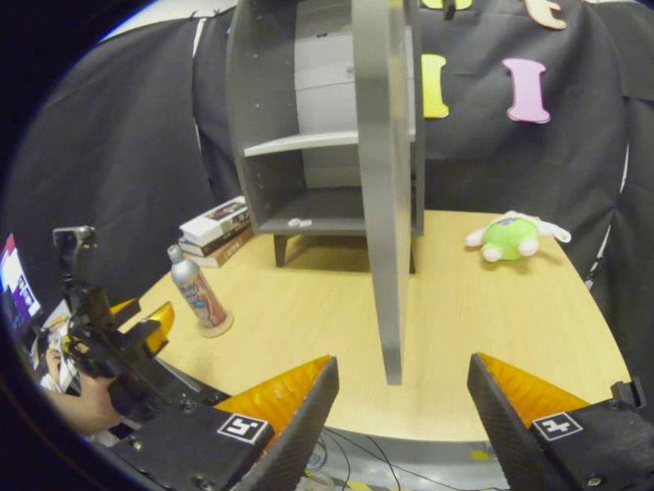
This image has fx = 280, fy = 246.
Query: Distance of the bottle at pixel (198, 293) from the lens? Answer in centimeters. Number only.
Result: 43.3
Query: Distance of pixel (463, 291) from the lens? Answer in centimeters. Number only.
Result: 44.4
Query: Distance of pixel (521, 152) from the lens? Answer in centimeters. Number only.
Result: 62.7
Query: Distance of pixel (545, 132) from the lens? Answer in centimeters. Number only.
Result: 55.9
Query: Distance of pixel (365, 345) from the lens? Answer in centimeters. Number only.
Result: 38.8
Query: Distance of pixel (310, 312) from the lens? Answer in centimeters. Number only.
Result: 47.8
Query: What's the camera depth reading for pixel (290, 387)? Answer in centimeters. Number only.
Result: 11.2
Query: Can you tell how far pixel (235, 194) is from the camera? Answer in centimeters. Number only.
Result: 107.8
